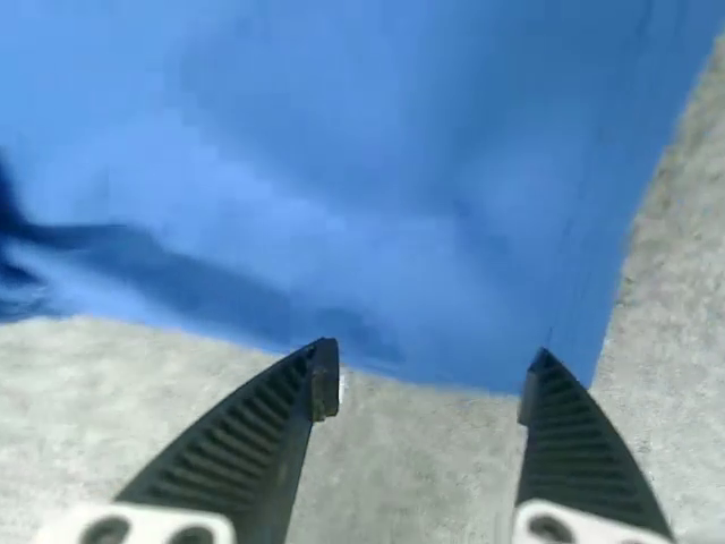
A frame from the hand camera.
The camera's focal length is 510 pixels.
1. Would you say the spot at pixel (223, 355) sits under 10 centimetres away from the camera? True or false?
False
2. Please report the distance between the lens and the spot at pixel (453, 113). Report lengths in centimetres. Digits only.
16.0
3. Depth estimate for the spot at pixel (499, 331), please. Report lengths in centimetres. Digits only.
19.9
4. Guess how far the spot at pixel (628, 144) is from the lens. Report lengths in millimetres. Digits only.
162
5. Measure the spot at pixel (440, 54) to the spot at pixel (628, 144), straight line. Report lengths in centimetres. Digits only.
6.6
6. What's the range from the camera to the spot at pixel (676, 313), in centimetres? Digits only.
19.1
